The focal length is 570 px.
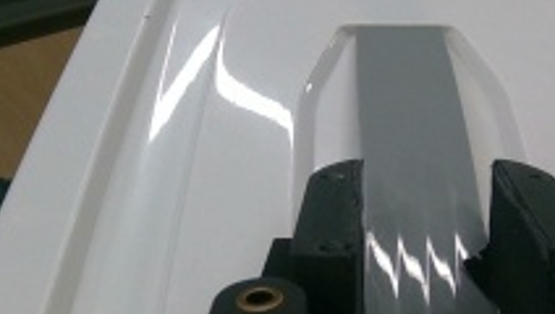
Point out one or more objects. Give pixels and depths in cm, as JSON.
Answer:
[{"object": "lid", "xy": [168, 147], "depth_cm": 17.7}, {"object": "raised grey handle strip", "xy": [417, 124], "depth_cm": 14.7}]

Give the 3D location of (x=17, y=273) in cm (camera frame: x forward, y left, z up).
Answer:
(12.6, 5.2, -2.4)

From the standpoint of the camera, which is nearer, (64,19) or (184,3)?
(184,3)

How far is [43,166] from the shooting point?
6.23 inches

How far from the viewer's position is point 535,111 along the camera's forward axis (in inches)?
6.68

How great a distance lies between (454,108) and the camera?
15.1 cm

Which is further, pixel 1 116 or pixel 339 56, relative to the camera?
pixel 1 116

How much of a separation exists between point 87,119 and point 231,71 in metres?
0.047

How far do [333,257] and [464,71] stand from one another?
129mm

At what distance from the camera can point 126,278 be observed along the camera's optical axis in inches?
5.49

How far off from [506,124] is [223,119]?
0.287ft

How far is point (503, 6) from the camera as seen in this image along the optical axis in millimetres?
204

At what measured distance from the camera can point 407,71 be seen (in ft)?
0.539

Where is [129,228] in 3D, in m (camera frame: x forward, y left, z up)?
(0.154, 0.037, -0.019)

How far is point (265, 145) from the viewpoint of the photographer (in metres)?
0.173

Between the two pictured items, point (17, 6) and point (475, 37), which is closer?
point (475, 37)

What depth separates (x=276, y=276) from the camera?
8.2 cm
